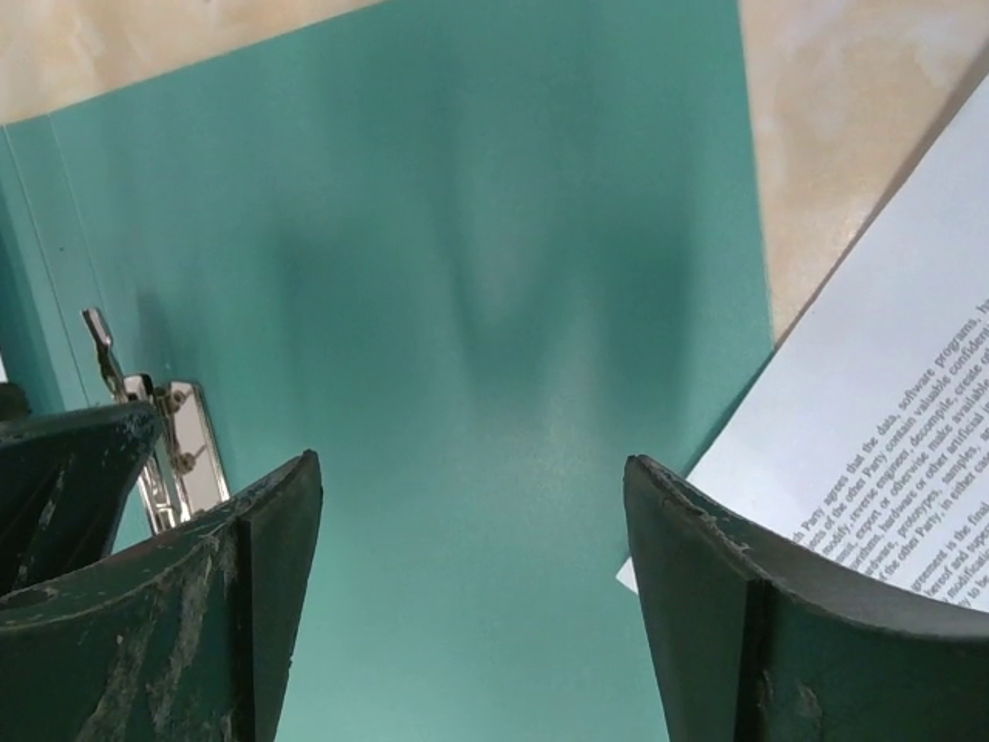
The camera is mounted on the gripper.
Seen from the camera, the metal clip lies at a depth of 25.6 cm.
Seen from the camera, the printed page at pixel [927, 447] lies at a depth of 18.4 cm.
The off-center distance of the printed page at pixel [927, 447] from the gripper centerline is 12.6 cm right.
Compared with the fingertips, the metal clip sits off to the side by 11.4 cm left.
